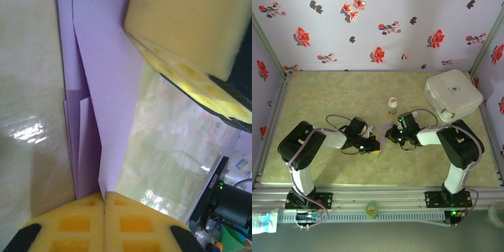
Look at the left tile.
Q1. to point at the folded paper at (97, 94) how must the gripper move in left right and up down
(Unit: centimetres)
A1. 0.3 left and 4.6 up

